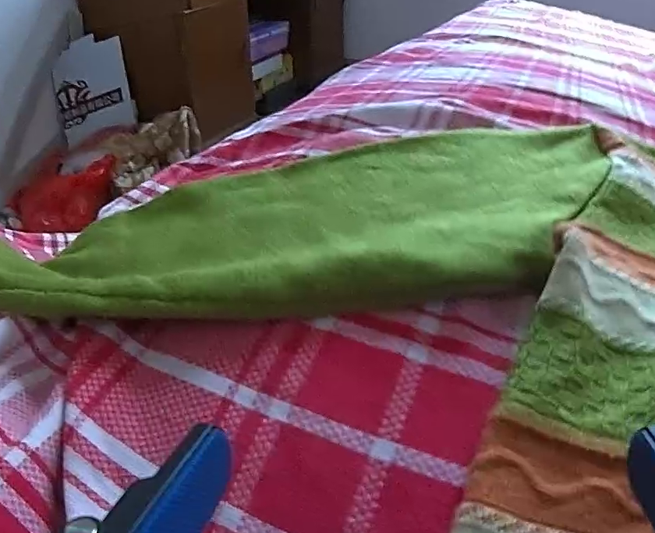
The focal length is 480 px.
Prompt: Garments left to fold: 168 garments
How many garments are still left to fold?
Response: There are 168 garments left to fold.

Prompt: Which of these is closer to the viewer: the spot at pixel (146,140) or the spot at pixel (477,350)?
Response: The nearer one is the spot at pixel (477,350).

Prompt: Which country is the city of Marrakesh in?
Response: Morocco

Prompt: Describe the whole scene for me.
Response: A knitted top with a plain green sleeve and a body striped in green, orange and cream lies on a red and white plaid cover. Behind it are brown cardboard boxes, a red plastic bag and a white bag with dark printing. The blue and black tips of a gripper show at the bottom and right edges.

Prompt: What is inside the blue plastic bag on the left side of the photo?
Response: The plastic bag on the left is red, not blue, and its contents can't be made out.

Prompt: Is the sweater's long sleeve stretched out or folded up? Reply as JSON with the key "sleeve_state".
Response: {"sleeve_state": "stretched out"}

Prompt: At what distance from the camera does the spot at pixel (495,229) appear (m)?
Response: Roughly 0.201 m from the viewpoint.

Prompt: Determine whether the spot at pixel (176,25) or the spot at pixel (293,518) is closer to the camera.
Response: The spot at pixel (293,518) is nearer the lens.

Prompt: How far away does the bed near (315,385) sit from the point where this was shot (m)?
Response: Looks like 0.162 m.

